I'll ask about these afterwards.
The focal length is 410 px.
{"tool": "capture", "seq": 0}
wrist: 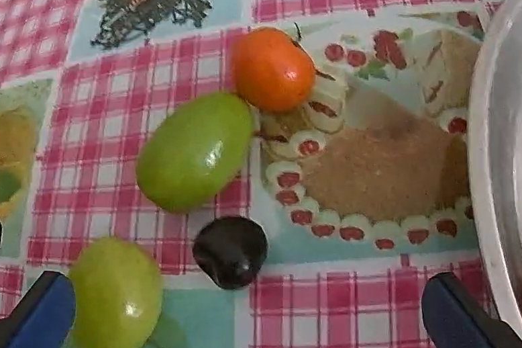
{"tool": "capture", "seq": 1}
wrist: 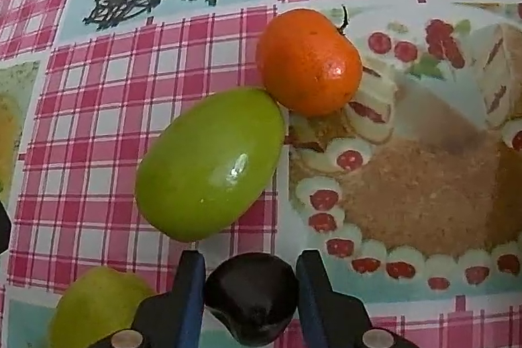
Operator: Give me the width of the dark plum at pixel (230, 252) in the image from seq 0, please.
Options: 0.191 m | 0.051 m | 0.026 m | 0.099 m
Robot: 0.026 m
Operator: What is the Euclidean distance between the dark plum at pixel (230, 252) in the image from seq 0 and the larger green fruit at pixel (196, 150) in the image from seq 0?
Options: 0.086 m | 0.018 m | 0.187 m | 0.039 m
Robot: 0.039 m
